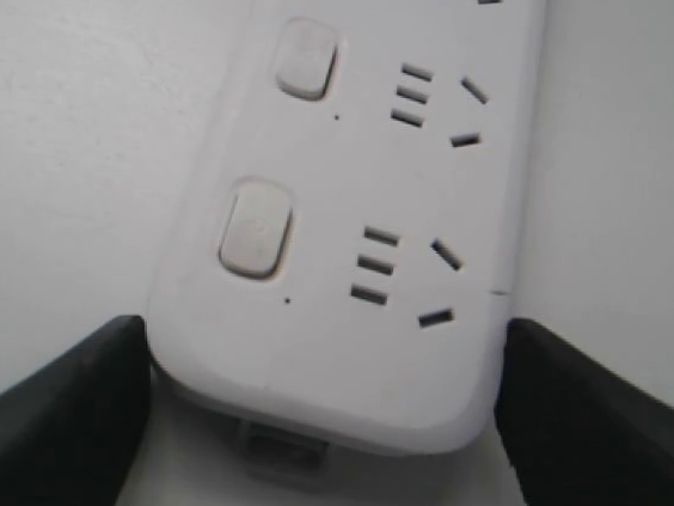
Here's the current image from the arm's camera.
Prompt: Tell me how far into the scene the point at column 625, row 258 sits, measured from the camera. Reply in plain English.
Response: Measured from the camera, the point at column 625, row 258 is 16.1 centimeters away.

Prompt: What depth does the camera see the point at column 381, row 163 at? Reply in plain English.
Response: The point at column 381, row 163 is at a depth of 12.1 centimeters.

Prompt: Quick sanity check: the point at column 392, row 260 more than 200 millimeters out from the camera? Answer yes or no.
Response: No

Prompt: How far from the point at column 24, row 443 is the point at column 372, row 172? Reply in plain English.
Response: The vector from the point at column 372, row 172 to the point at column 24, row 443 has a length of 7.6 centimeters.

